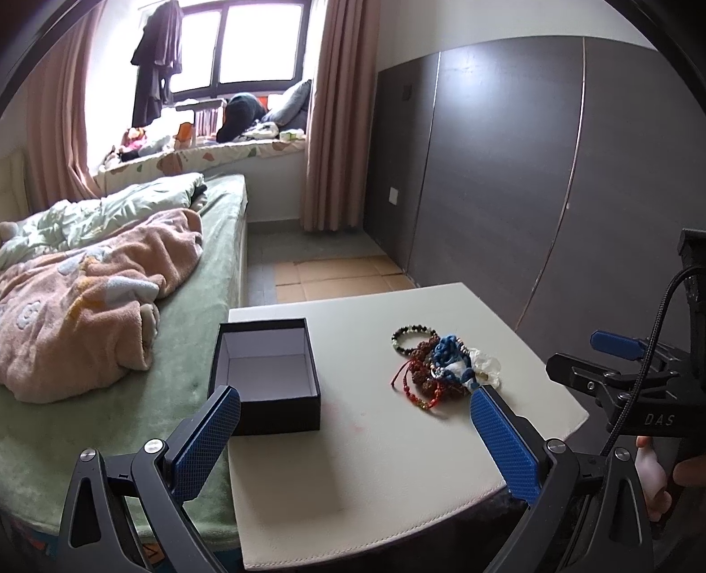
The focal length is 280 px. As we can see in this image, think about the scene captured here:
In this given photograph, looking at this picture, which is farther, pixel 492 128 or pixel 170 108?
pixel 170 108

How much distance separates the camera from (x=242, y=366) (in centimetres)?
31.1

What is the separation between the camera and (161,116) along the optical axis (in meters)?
1.57

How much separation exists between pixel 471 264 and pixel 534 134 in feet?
1.78

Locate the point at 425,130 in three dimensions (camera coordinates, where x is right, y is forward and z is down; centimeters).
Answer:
(33.9, 112.7, -74.4)

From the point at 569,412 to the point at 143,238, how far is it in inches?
31.42

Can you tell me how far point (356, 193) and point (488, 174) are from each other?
3.516 ft

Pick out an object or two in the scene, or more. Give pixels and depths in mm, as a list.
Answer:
- desk (396, 466): 223 mm

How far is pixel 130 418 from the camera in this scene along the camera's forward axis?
0.22 meters

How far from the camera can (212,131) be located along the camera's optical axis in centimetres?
191.9

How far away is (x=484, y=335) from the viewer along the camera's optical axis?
1.321ft

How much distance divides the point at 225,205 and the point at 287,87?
195.5cm

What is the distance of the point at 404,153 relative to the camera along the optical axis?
4.408ft

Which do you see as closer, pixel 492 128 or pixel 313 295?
pixel 492 128

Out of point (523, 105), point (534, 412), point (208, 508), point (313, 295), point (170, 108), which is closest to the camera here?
point (208, 508)

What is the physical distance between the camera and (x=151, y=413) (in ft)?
0.75

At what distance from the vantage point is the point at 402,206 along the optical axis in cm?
144.1

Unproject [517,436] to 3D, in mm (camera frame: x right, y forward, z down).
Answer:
(53, 67, 47)
